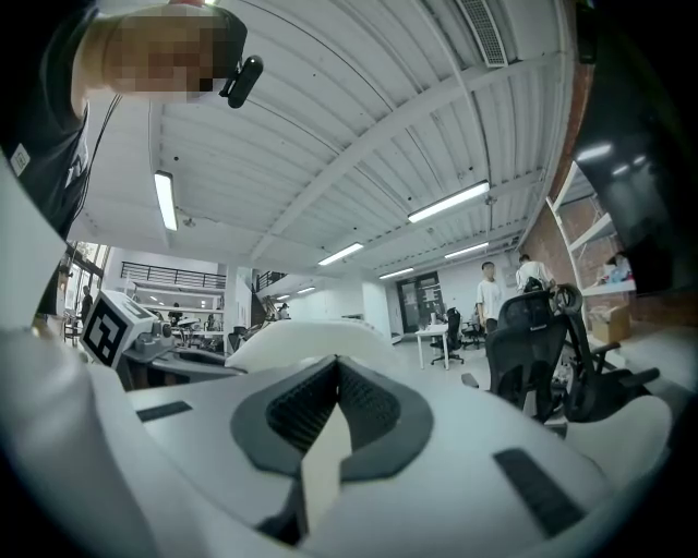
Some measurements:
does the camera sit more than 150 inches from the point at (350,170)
No.
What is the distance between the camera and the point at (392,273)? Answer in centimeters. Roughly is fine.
Somewhere near 486 centimeters.
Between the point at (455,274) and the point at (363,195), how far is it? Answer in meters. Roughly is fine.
About 4.06 meters apart.
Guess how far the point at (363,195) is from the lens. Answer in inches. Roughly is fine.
Roughly 88 inches.
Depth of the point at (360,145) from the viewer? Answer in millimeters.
The point at (360,145) sits about 1363 millimeters away.
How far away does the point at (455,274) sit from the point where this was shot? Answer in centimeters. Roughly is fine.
About 450 centimeters.
